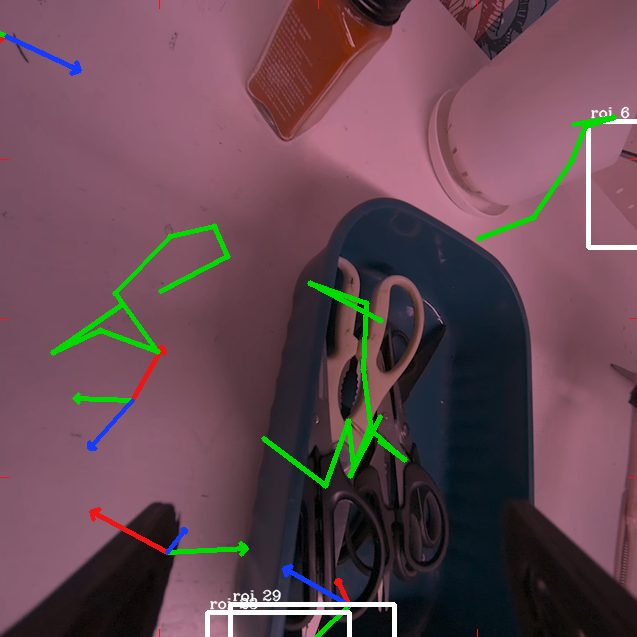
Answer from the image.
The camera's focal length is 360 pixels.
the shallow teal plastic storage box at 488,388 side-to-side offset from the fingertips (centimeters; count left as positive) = -10.5
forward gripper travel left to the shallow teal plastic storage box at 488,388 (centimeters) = 14.3
